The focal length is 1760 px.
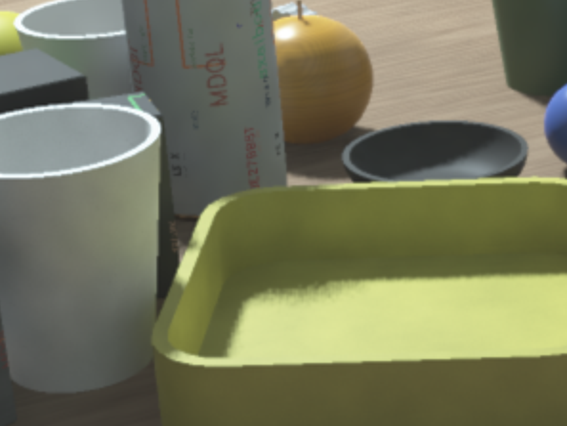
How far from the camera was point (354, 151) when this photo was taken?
2.657 feet

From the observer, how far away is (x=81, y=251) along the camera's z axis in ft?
2.061

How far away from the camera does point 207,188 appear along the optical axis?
0.790 meters

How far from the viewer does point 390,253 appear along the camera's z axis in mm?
737

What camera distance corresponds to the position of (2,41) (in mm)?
891

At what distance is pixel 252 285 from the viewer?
0.723 metres
